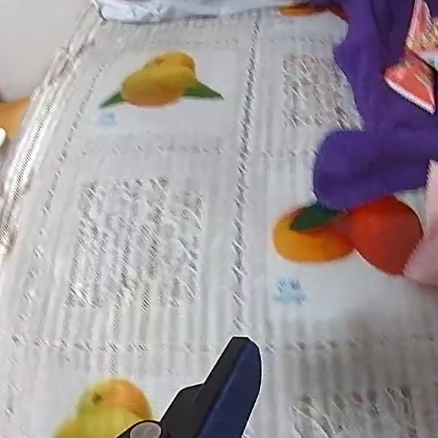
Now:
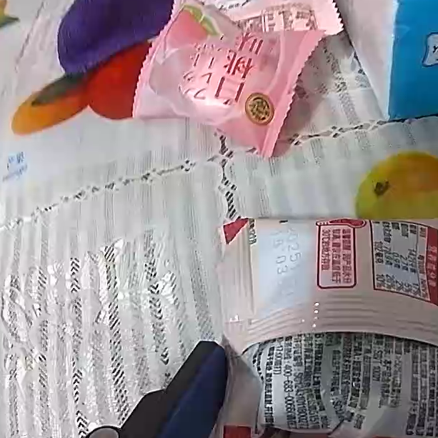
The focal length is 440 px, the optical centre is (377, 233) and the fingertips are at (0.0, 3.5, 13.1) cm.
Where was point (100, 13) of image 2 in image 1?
[365, 166]
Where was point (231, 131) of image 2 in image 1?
out of view
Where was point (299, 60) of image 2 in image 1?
out of view
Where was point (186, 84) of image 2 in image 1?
out of view
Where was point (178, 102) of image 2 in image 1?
out of view
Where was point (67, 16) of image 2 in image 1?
[325, 151]
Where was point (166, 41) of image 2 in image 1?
out of view
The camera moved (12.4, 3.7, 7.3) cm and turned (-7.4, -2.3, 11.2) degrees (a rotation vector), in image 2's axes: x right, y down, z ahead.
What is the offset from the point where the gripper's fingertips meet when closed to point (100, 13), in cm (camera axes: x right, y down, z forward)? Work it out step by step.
Match in image 1: (365, 166)
Lens distortion: too large to triangulate
Depth by eye ≈ 15.7 cm
Right of the camera ≈ -13.0 cm
Down from the camera ≈ -10.3 cm
From the fingertips = (right, down, depth) - fingertips = (-13.0, -10.3, 15.7) - (0.0, 3.5, 13.1) = (-13.0, -13.8, 2.6) cm
Between the fingers? no
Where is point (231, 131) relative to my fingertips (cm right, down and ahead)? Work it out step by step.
Match in image 1: out of view, so can't triangulate
Depth by eye ≈ 14.2 cm
Right of the camera ≈ -5.0 cm
Down from the camera ≈ -3.5 cm
From the fingertips = (right, down, depth) - fingertips = (-5.0, -3.5, 14.2) - (0.0, 3.5, 13.1) = (-5.0, -7.0, 1.1) cm
Between the fingers? no
